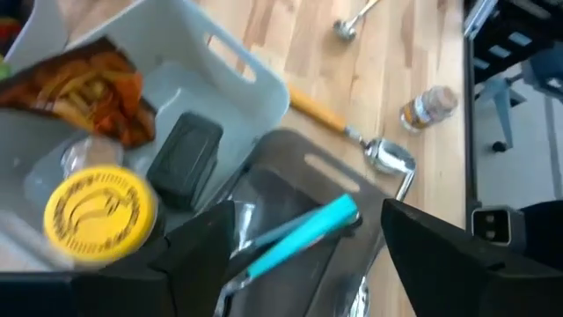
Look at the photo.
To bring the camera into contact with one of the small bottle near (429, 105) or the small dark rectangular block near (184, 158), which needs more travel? the small bottle
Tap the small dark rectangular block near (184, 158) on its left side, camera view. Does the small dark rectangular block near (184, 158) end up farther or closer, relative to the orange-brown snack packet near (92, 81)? farther
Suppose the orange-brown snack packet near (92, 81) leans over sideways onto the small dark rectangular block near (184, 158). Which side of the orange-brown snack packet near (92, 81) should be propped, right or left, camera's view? right
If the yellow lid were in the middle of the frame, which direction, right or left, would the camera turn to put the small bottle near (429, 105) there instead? right
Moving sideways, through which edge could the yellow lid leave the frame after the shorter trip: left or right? left
